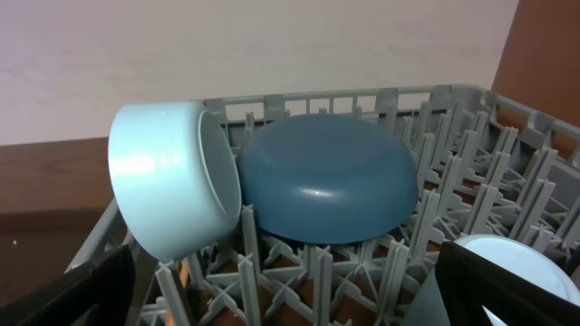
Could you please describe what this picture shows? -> A grey dish rack holds a dark blue rounded dish and two pale pieces of crockery, with a plain light wall behind and dark gripper fingers at the lower corners.
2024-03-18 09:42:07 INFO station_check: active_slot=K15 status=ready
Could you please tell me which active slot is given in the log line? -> K15
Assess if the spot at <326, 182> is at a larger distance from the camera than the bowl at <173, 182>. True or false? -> True.
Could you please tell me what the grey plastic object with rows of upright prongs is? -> It is a dish rack.
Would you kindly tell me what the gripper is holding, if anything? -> The gripper does not appear to be holding anything.
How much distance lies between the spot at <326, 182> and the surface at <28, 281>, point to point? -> 31.0 centimetres.
